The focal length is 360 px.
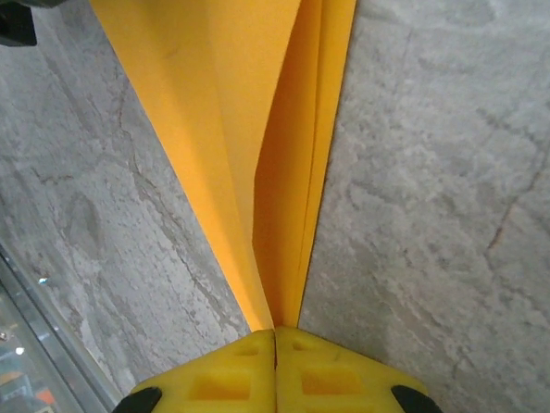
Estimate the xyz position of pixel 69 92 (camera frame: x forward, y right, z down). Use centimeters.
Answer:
(14.1, -8.1, -4.5)

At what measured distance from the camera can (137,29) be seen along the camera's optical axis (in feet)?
0.35

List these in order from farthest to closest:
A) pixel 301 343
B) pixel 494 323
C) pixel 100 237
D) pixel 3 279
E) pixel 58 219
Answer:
pixel 3 279 > pixel 58 219 > pixel 100 237 > pixel 301 343 > pixel 494 323

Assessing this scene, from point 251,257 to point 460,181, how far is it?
54mm

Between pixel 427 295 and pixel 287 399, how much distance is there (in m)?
0.03

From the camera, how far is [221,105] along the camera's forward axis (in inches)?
3.54

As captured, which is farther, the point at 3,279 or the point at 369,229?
the point at 3,279

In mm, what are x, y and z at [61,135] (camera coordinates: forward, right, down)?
(154, -91, -30)

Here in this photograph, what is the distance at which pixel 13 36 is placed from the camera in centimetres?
11.0

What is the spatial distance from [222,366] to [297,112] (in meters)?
0.05

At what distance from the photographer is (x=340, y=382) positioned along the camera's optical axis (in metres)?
0.07

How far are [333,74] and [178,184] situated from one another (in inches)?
2.34

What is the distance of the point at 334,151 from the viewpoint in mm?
74

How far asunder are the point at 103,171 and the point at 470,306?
0.13 m

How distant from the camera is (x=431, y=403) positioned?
0.192 ft

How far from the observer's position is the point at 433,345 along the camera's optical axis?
0.07 metres

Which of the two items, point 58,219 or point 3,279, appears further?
point 3,279

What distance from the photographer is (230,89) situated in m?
0.09

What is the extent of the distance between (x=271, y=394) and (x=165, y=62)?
89 millimetres

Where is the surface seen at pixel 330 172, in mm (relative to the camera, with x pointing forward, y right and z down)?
(76, 12, -7)

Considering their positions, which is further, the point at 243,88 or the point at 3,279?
the point at 3,279

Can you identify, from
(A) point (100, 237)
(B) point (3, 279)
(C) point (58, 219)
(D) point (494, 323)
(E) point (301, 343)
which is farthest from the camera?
(B) point (3, 279)

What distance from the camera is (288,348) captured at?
0.08 metres
